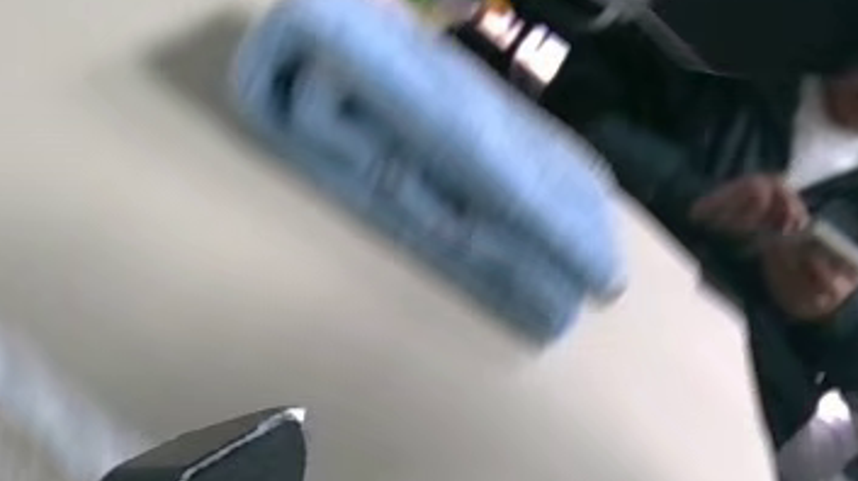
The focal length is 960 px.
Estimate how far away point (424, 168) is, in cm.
34.7
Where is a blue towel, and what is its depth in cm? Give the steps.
Position in the image: (363, 98)
Edge pixels: (261, 25), (620, 284)
Size in pixels = √((620 - 261)² + (284 - 25)²) = 443 px
Real size ≈ 15.9 cm
Depth = focal length · real size / size in pixels = 960 · 15.9 / 443 = 34.5 cm
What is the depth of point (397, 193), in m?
0.343
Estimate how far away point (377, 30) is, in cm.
35.4
